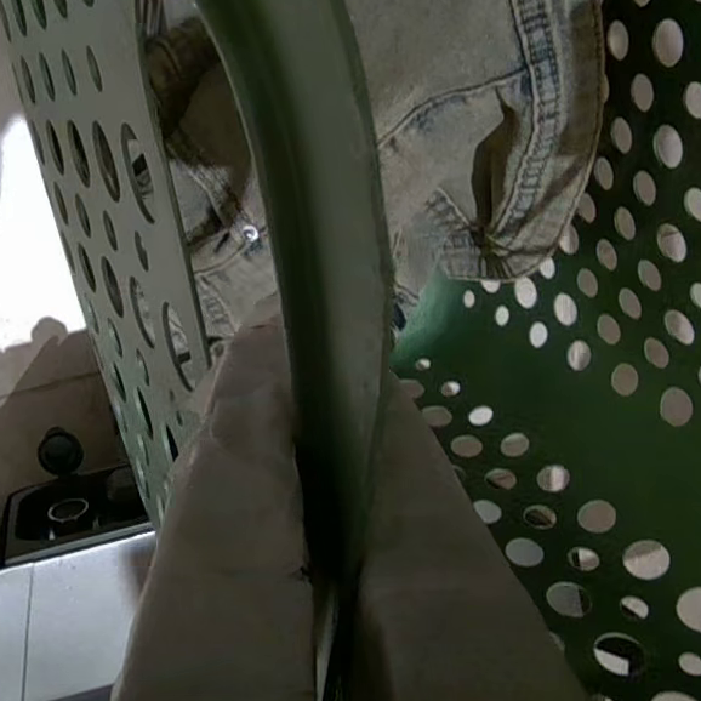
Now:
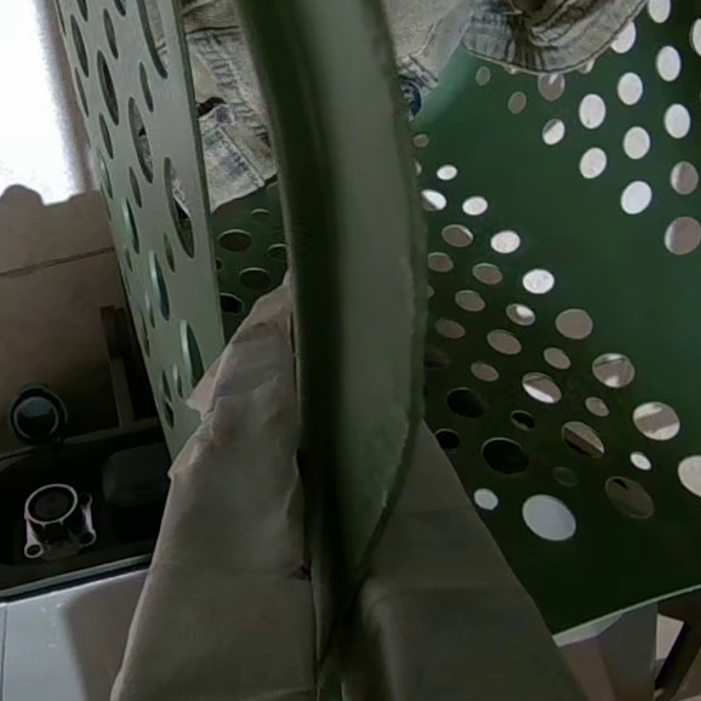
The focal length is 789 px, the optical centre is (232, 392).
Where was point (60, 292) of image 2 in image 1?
[79, 404]
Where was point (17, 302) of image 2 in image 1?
[45, 413]
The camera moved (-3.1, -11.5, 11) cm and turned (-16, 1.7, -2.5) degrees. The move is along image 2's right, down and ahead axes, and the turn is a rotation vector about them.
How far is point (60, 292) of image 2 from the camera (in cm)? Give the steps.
In image 1: (79, 404)
Lens distortion: small
Without the rotation = (79, 404) rotated by (16, -1.7, 2.5) degrees = (53, 170)
Shift in y = 170 - 292 = -122 px
Pixels from centre = 170 - 392 = -222 px
Depth = (focal length * move down - pixels from centre * move ahead) / shift = (789 * (-11.5) - (-222) * 11) / (-122) = (-9073.5 - (-2442)) / (-122) = -6631.5 / (-122) = 54.4 cm
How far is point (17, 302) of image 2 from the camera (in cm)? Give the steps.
In image 1: (45, 413)
Lens distortion: small
Without the rotation = (45, 413) rotated by (16, -1.7, 2.5) degrees = (17, 178)
Shift in y = 178 - 302 = -124 px
Pixels from centre = 178 - 392 = -214 px
Depth = (focal length * move down - pixels from centre * move ahead) / shift = (789 * (-11.5) - (-214) * 11) / (-124) = (-9073.5 - (-2354)) / (-124) = -6719.5 / (-124) = 54.2 cm
